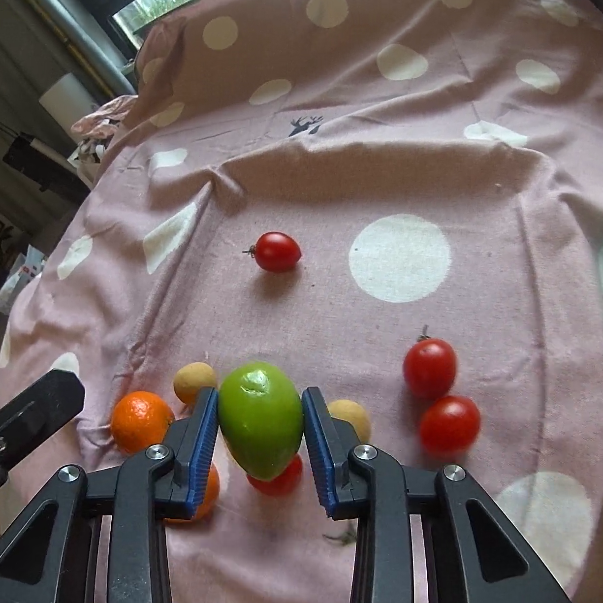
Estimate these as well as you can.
Along the horizontal axis of the image, is the pink dotted cloth at (450, 145) left or right of the yellow-green fruit at (351, 411)?
right

Is the green fruit at (261, 418) wider than 70 mm across? Yes or no?
no

hey, in this photo is the pink dotted cloth at (450, 145) on the left or right side of the green fruit at (261, 418)?
right

does moving the green fruit at (261, 418) to the pink dotted cloth at (450, 145) mean bringing it closer to the camera or farther from the camera?
farther

Which way in the image, up or down, should the robot move the yellow-green fruit at (351, 411) to put it at the pink dotted cloth at (450, 145)?
up

